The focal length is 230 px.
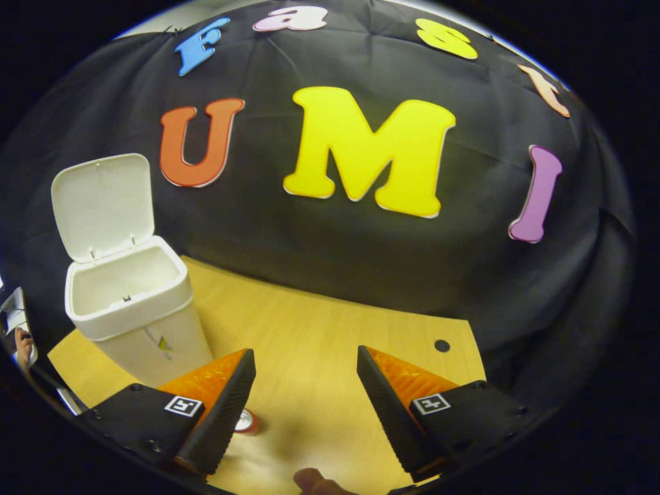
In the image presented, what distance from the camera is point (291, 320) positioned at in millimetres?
534

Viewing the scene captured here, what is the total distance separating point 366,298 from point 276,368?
332 millimetres

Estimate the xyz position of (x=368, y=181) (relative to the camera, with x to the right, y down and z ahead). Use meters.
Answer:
(0.082, -0.157, 0.436)

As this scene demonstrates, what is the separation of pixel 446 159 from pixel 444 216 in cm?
14.5

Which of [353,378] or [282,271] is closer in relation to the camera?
[353,378]

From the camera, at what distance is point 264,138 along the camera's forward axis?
432 millimetres

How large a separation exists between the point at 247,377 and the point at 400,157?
0.467 meters

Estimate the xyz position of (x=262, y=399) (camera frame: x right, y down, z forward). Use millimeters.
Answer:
(-120, 331, 308)

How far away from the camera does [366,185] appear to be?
44.1 cm

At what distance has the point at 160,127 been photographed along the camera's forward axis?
1.395 ft

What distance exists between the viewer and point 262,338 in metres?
0.460

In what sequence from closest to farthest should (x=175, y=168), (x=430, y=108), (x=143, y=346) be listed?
(x=143, y=346), (x=430, y=108), (x=175, y=168)

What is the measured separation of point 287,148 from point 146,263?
39.8 cm

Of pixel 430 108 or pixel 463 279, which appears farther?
pixel 463 279

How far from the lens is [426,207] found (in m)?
0.434

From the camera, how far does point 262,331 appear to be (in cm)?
48.2

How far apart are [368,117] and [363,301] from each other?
53.9 cm

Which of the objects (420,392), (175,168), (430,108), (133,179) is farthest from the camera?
(175,168)

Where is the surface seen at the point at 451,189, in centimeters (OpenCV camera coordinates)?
(26.7, -14.3, 41.1)

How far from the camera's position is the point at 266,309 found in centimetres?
55.7

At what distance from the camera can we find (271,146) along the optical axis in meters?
0.439

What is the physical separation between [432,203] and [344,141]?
23.6 cm

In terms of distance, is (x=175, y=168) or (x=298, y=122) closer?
(x=298, y=122)
